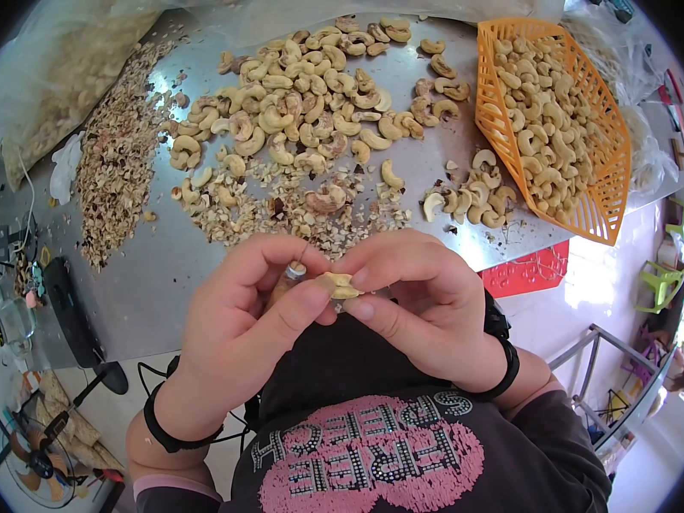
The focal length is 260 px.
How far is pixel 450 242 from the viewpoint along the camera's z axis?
223 mm

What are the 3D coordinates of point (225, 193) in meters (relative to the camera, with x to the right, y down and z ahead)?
(-0.098, -0.055, 0.203)

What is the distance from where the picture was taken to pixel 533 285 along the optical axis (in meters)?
0.47

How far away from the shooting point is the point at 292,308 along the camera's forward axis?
4.74 inches

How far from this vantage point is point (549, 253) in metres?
0.45

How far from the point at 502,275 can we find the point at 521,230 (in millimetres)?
284

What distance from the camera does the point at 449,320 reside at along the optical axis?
132 millimetres

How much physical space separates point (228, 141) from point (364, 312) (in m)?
0.18

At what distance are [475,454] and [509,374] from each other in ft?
0.26

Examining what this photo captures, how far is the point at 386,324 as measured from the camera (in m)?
0.13

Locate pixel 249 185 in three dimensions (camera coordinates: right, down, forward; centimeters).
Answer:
(-7.7, -6.1, 20.7)

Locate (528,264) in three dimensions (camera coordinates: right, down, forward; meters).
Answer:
(0.395, 0.011, 0.456)

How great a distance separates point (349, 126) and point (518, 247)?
0.20 metres

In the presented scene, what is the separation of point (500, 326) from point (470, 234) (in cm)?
9.3

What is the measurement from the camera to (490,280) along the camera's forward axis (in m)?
0.46

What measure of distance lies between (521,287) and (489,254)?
0.36 metres

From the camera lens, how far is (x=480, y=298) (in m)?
0.13

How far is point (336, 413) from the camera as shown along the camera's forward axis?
203 mm
